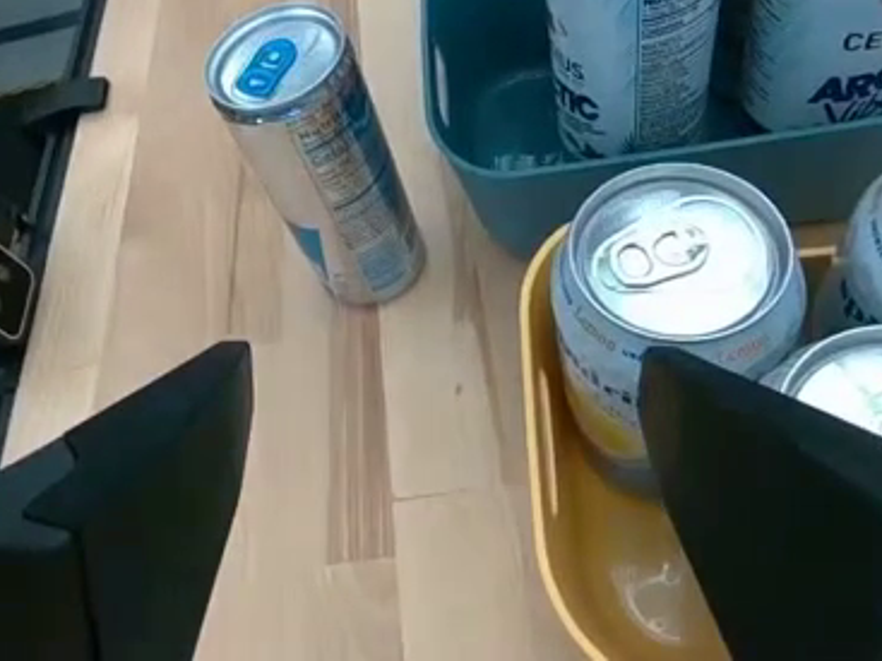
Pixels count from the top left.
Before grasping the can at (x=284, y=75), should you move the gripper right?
No
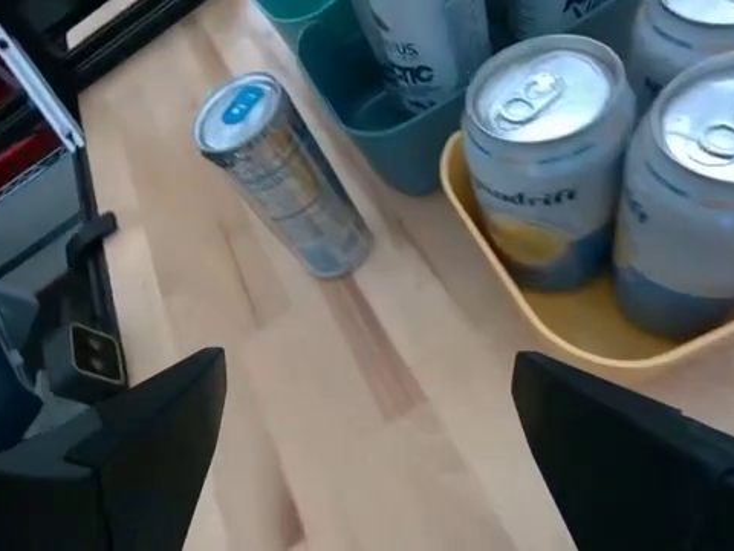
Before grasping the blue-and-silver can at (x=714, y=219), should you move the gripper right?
Yes
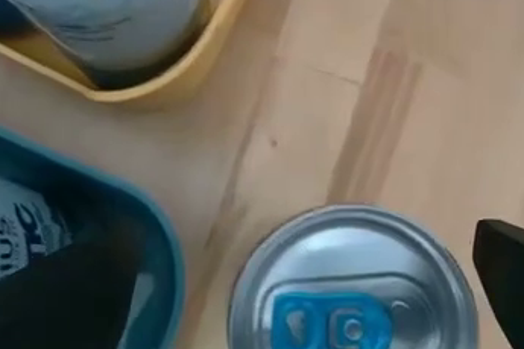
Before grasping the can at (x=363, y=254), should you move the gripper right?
Yes
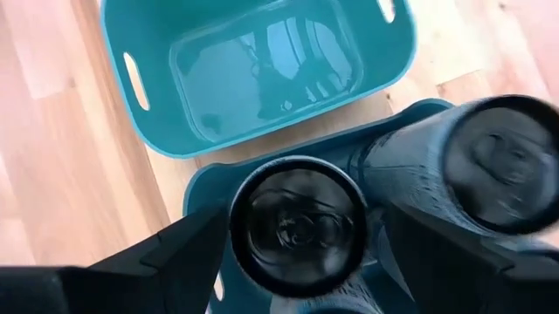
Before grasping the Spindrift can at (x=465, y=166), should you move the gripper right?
Yes
